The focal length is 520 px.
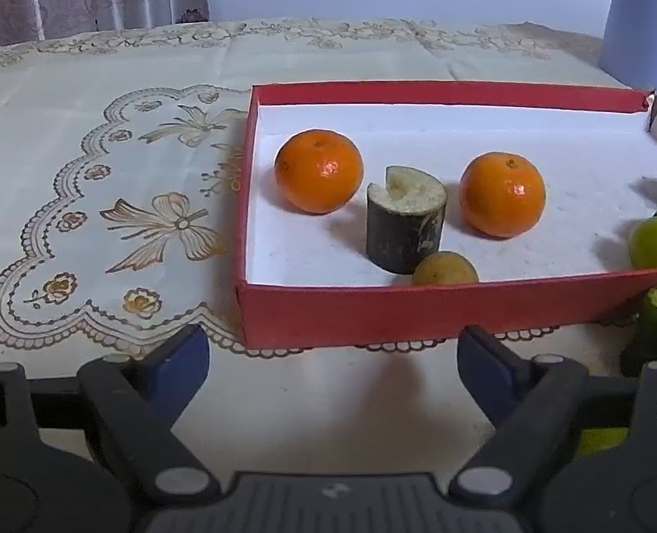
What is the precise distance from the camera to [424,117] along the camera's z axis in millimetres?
327

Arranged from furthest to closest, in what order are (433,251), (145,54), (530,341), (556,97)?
(145,54) → (556,97) → (433,251) → (530,341)

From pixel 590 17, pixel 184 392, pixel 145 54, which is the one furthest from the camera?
pixel 590 17

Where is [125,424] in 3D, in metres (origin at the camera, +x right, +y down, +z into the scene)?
(-0.032, 0.026, 0.076)

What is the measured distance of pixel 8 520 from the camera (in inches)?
1.97

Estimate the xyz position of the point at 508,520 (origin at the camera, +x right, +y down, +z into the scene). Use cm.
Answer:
(2.2, 3.2, 5.5)

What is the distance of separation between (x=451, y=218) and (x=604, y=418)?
6.96 inches

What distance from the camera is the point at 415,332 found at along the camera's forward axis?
0.633ft

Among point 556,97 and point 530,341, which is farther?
point 556,97

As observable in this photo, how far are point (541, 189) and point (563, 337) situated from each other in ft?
0.249

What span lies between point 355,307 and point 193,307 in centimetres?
7.2

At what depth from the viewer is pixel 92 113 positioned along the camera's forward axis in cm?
36.0

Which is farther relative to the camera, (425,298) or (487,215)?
(487,215)

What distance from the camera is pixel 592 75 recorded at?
0.471 meters

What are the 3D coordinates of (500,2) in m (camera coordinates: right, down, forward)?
(0.384, -0.576, 0.988)

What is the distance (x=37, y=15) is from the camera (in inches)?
29.48

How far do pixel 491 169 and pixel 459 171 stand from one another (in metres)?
0.063

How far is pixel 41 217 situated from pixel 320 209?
0.509ft

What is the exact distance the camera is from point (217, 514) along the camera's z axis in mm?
58

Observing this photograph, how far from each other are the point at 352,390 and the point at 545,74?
42.0 cm

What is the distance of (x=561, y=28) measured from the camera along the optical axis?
985 millimetres

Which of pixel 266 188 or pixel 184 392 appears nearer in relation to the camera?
pixel 184 392

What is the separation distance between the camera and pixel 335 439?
16.5 cm
